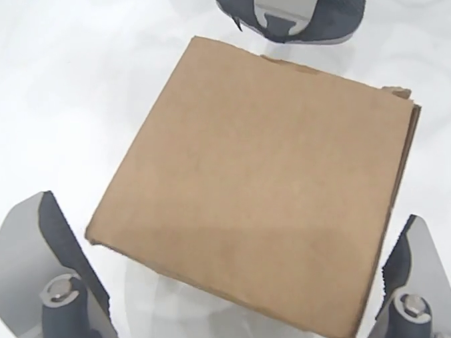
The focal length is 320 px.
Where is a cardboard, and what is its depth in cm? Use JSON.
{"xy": [254, 186], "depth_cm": 9.7}
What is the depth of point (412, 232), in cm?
10.6
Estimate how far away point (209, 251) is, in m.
0.089
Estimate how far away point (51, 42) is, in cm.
22.2
